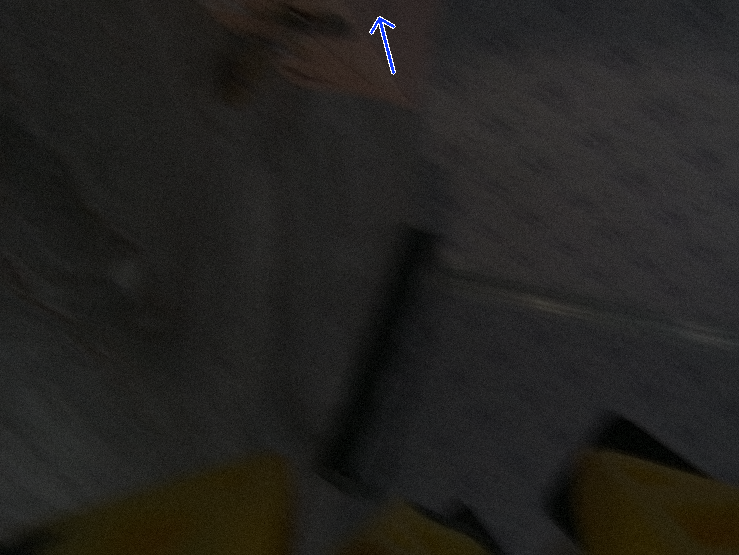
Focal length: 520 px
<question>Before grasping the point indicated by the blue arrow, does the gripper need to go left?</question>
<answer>yes</answer>
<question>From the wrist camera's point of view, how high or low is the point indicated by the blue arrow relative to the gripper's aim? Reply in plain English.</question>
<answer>Move 82 millimetres up.</answer>
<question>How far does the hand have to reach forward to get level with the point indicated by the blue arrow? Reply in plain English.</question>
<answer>About 209 millimetres along the axis.</answer>
